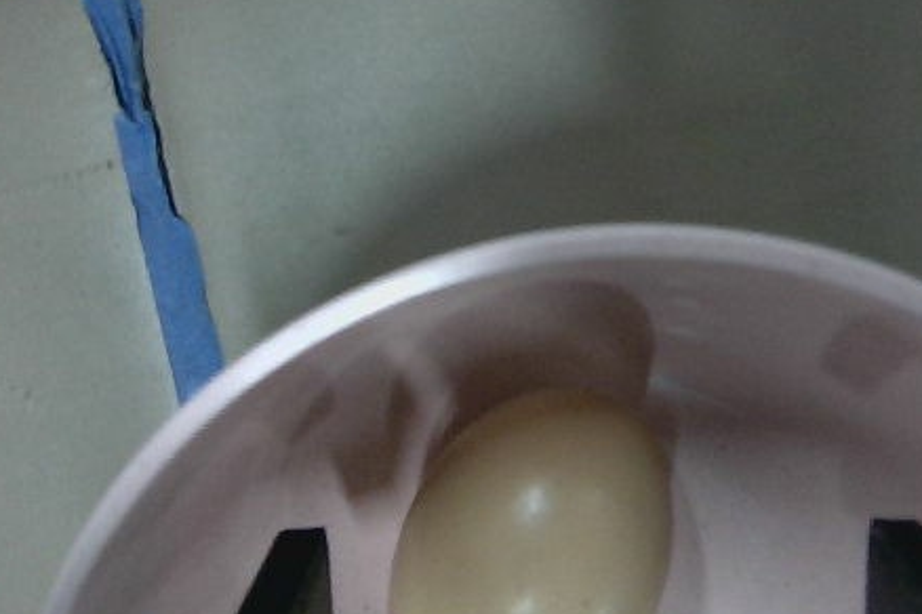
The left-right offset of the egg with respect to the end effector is 10 millimeters left.
